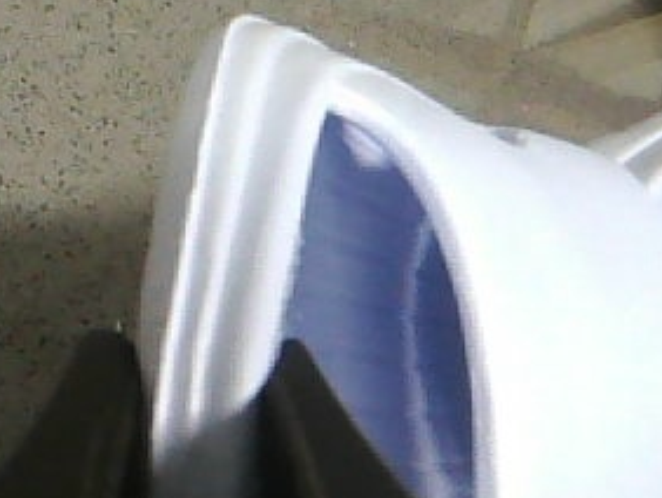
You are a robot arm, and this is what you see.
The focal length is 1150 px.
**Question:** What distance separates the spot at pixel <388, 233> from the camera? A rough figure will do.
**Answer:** 151 mm

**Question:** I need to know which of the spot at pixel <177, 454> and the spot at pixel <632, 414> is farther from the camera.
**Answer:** the spot at pixel <632, 414>

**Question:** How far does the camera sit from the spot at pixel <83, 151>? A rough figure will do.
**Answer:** 374 mm

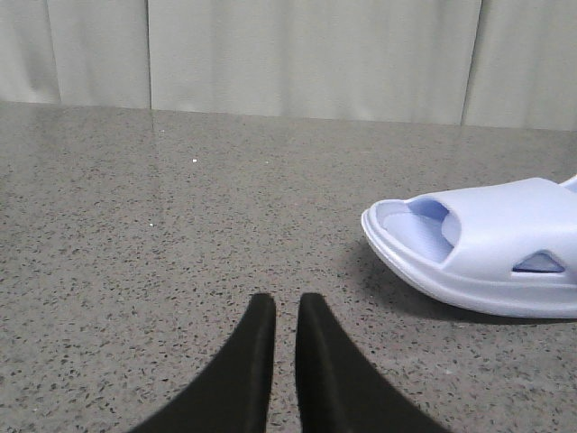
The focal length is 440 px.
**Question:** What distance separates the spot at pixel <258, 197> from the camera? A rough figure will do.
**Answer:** 380 mm

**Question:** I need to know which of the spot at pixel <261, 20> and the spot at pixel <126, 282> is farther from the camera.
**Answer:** the spot at pixel <261, 20>

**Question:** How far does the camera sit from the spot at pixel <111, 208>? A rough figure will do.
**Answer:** 345 mm

